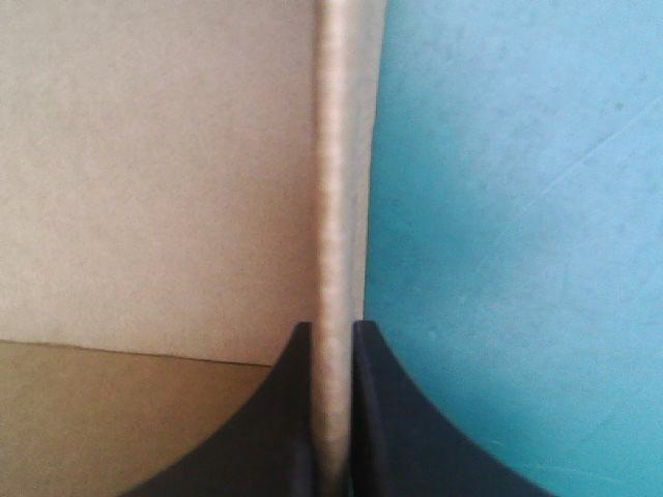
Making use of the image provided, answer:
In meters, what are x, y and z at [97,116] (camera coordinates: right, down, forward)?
(-0.079, -0.037, 0.175)

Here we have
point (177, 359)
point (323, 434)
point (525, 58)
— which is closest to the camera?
point (323, 434)

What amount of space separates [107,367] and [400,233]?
116mm

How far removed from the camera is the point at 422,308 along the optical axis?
18.3 cm

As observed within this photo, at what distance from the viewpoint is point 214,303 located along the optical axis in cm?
18.7

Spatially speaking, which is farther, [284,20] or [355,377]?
[284,20]

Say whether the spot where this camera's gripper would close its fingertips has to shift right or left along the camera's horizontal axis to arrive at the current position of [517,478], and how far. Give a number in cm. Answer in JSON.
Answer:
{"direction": "right", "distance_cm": 2.2}

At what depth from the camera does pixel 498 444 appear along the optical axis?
0.191m

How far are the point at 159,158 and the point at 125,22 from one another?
0.146 feet

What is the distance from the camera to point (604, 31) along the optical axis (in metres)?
0.154

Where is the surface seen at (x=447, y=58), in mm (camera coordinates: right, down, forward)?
(37, -52, 162)

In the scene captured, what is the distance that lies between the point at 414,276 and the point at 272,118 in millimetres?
73

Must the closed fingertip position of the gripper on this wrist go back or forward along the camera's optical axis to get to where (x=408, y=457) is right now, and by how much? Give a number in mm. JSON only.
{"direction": "back", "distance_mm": 54}

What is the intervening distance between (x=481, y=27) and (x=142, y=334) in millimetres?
158

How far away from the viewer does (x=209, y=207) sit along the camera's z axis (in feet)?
0.587

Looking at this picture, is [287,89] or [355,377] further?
[287,89]

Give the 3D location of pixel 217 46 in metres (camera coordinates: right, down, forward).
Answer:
(-0.037, -0.058, 0.166)

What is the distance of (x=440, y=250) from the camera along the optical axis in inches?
6.96

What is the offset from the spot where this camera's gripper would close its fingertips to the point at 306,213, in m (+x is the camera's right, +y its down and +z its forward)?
(-0.010, -0.036, 0.054)

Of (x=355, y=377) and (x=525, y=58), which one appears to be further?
(x=525, y=58)

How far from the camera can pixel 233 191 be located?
0.177 meters

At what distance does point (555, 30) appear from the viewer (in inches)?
6.14

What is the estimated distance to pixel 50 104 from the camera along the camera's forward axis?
0.576 ft

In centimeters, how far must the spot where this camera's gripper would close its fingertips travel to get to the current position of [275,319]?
6.7

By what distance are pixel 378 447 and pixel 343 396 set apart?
0.020m

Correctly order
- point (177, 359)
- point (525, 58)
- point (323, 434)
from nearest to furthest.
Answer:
1. point (323, 434)
2. point (525, 58)
3. point (177, 359)
